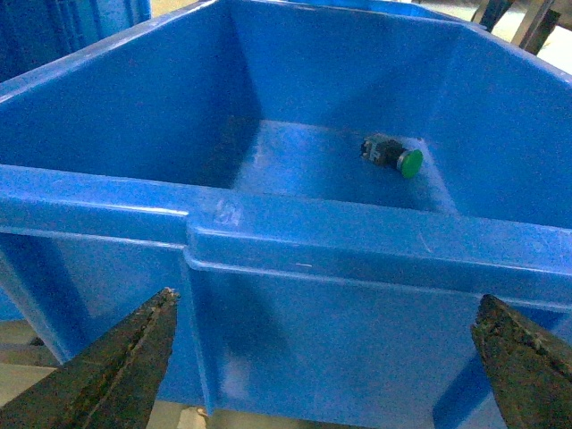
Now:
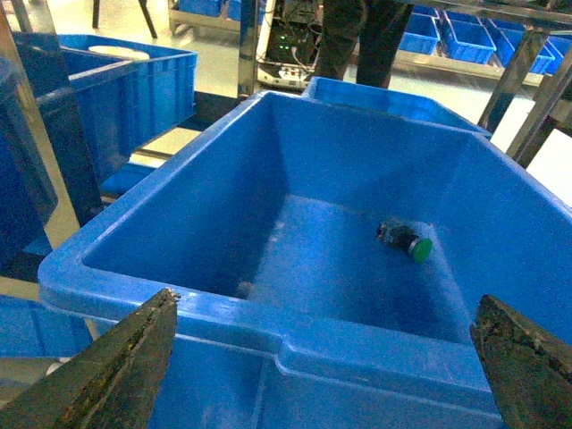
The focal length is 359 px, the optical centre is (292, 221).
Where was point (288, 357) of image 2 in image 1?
[198, 244]
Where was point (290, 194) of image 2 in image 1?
[264, 119]
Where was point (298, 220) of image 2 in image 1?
[273, 145]
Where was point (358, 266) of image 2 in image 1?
[342, 186]
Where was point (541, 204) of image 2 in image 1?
[547, 83]
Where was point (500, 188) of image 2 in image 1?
[497, 78]
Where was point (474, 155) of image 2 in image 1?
[467, 49]
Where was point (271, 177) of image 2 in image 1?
[241, 100]
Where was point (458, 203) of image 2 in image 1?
[451, 108]
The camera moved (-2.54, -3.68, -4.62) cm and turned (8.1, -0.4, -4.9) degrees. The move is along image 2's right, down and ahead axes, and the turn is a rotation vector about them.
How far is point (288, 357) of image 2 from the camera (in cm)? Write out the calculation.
Match in image 1: (198, 244)
Lens distortion: small
With the camera's turn undone = (198, 244) rotated by (-8.1, 0.4, 4.9) degrees = (195, 287)
Disparity in x = 195 - 288 = -93 px
Pixels from centre = 195 - 292 = -97 px
Depth = (focal length * move right - pixels from centre * move ahead) / disparity = (359 * (-2.54) - (-97) * (-4.62)) / (-93) = (-911.86 - 448.14) / (-93) = -1360 / (-93) = 14.6 cm
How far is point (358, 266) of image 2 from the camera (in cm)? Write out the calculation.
Match in image 1: (342, 186)
Lens distortion: small
With the camera's turn undone = (342, 186) rotated by (-8.1, 0.4, 4.9) degrees = (345, 241)
Disparity in y = 241 - 266 = -25 px
Pixels from centre = 241 - 221 = 20 px
Depth = (focal length * move down - pixels from centre * move ahead) / disparity = (359 * (-3.68) - 20 * (-4.62)) / (-25) = (-1321.12 - (-92.4)) / (-25) = -1228.72 / (-25) = 49.1 cm
